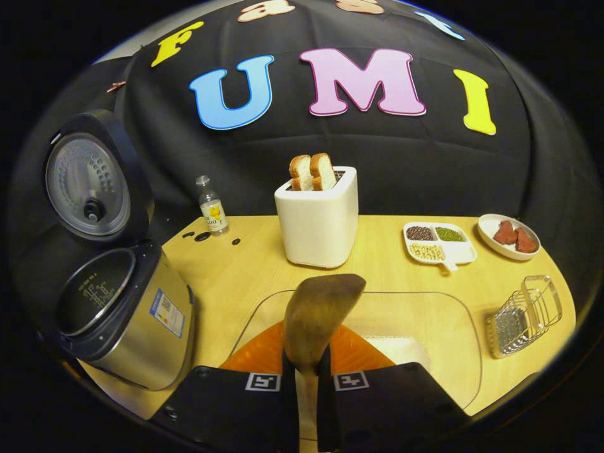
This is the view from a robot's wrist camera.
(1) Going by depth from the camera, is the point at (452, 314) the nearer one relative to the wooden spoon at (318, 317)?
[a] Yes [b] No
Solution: b
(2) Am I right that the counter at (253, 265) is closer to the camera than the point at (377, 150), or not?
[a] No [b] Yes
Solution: b
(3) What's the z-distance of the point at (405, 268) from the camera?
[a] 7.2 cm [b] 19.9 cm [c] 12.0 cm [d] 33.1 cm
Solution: d
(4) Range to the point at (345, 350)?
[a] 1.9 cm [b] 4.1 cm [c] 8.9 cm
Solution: c
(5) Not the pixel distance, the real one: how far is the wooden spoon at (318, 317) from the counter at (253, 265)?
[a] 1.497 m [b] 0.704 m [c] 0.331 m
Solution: c
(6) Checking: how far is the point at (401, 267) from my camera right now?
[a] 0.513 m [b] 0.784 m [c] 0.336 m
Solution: c
